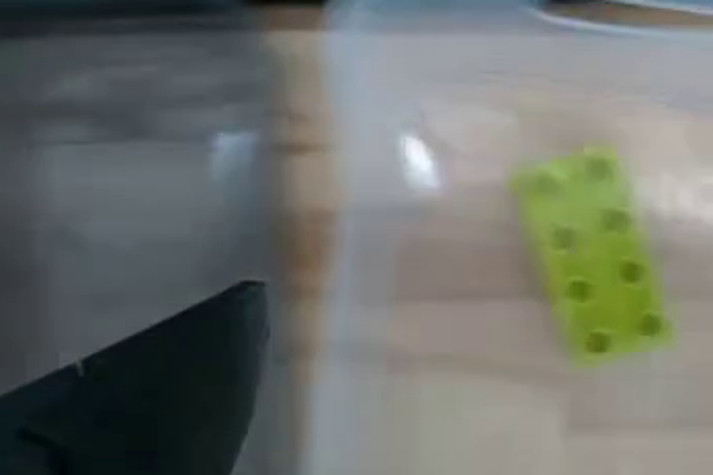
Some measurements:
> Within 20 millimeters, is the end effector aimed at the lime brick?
No
